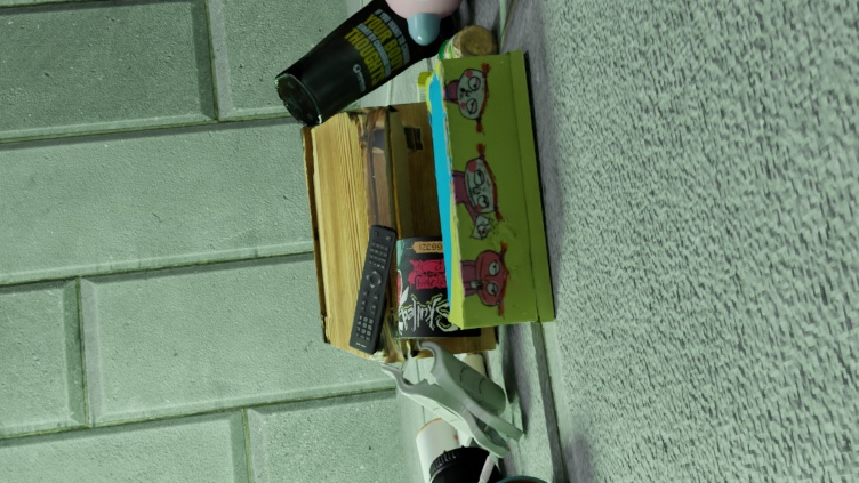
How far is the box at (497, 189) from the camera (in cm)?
88.0
